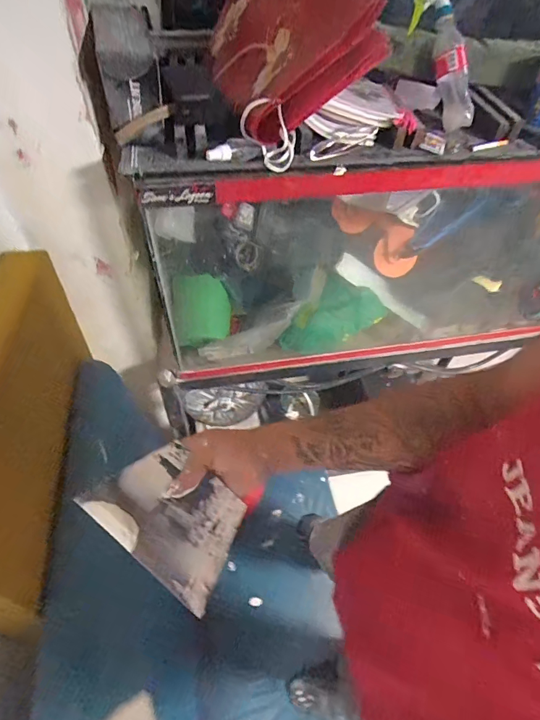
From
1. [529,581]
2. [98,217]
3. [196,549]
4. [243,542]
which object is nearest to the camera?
[529,581]

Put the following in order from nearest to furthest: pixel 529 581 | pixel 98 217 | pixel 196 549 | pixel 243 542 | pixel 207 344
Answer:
pixel 529 581, pixel 196 549, pixel 98 217, pixel 207 344, pixel 243 542

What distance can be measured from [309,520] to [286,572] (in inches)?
6.19

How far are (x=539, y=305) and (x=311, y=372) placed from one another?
656 mm

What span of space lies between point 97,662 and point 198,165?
109.9cm

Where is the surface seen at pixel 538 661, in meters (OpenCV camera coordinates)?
(0.140, 0.158, 0.217)

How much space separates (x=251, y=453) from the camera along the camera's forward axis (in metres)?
0.40

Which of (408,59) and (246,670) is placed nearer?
(408,59)

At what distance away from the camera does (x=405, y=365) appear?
1.22 metres

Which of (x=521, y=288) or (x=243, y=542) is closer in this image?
(x=521, y=288)

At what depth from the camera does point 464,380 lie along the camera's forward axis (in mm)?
413

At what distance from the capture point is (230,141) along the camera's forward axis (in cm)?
68.4

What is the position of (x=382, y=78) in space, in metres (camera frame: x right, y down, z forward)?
(0.220, -0.552, 0.813)

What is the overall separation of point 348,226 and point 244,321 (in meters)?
0.32

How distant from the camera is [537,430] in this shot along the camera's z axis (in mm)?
230

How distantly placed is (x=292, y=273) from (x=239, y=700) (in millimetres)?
1067

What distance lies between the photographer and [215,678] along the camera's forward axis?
1.06 meters

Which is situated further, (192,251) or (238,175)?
(192,251)

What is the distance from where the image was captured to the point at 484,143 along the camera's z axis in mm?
770

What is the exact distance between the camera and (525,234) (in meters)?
0.94

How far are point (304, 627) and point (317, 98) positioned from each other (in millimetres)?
1284

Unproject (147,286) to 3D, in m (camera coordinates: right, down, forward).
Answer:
(-0.285, -0.171, 0.968)

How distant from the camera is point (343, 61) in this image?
0.69 metres
